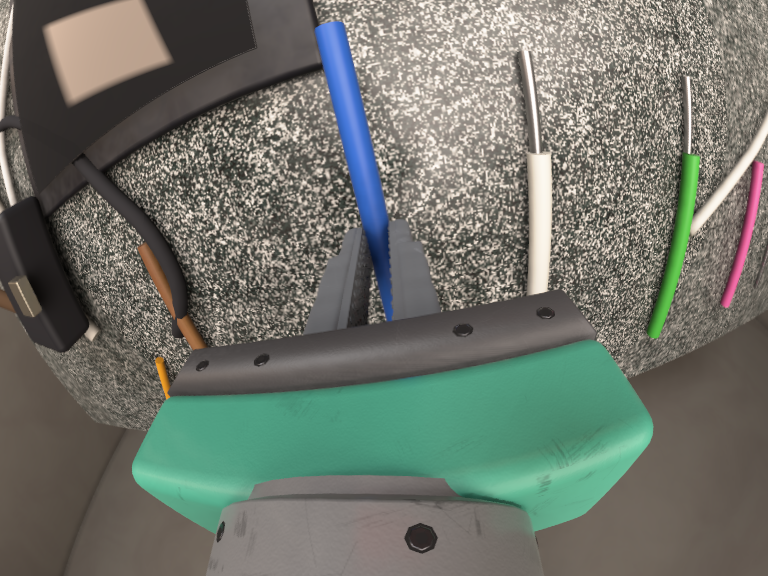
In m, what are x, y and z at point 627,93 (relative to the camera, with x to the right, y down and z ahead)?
(0.238, -0.190, 0.194)

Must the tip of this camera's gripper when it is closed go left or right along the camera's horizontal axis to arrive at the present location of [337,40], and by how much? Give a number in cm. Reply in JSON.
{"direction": "left", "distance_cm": 2.1}

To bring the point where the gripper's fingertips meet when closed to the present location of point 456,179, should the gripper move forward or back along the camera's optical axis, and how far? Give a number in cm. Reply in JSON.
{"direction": "forward", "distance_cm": 6.7}

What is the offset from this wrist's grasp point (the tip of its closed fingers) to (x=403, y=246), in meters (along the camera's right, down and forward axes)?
(0.011, 0.008, -0.044)

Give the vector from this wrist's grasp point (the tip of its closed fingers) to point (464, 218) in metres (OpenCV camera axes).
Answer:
(0.075, -0.036, 0.085)

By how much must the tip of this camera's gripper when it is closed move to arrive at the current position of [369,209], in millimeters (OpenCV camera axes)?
(-6, -16, -17)

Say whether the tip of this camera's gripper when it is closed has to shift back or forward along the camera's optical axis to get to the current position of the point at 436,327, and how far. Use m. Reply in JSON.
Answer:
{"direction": "back", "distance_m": 0.112}

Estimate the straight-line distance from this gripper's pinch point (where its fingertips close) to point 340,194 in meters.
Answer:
0.098

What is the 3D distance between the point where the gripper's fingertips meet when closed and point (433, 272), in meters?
0.125

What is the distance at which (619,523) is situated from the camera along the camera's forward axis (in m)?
0.633

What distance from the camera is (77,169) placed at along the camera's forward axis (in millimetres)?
201

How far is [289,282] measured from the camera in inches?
11.92

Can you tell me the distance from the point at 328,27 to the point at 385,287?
0.505ft

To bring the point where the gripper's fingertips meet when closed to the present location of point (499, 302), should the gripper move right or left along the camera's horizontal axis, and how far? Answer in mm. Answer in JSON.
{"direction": "right", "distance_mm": 31}

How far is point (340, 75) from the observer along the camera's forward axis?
0.423 feet

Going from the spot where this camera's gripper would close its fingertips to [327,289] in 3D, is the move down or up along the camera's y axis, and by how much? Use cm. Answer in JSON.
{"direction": "down", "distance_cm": 2.8}

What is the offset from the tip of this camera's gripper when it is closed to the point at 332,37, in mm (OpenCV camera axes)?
(-23, -97, -66)

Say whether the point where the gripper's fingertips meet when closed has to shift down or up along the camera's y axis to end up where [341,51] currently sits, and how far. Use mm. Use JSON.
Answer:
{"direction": "up", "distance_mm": 91}
